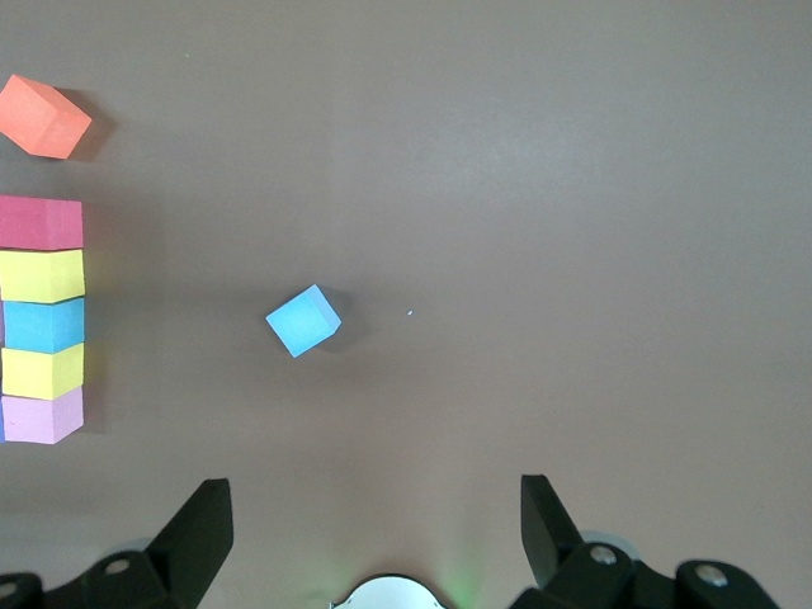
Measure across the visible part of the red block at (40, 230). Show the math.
Real span ~ 6.0 cm
Edges: (39, 250), (43, 200)
Span in the image = sqrt((43 - 39)**2 + (250 - 200)**2) = 50 px
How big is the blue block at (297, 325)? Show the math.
Real span ~ 6.9 cm
Edges: (280, 338), (328, 305)
Span in the image = sqrt((328 - 280)**2 + (338 - 305)**2) = 58 px
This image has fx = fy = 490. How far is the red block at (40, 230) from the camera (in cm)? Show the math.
Depth = focal length * real span / span in the image = 490 * 6.0 / 50 = 58.8 cm
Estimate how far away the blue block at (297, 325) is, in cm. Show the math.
Depth = focal length * real span / span in the image = 490 * 6.9 / 58 = 58.3 cm
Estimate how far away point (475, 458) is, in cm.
67.5
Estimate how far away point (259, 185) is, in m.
0.611
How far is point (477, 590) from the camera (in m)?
0.714
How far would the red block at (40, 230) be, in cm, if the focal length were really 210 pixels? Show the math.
Depth = focal length * real span / span in the image = 210 * 6.0 / 50 = 25.2 cm
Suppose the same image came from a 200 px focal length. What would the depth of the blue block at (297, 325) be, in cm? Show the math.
Depth = focal length * real span / span in the image = 200 * 6.9 / 58 = 23.8 cm
